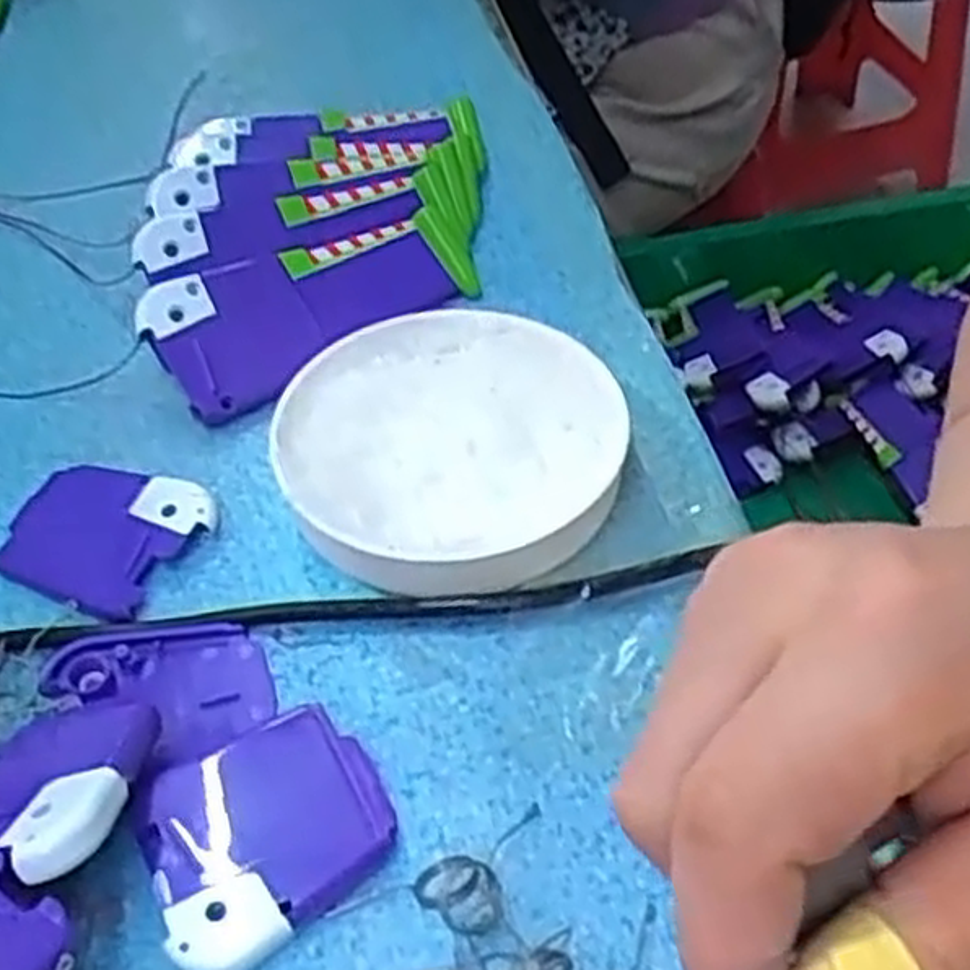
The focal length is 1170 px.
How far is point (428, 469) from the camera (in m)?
0.353
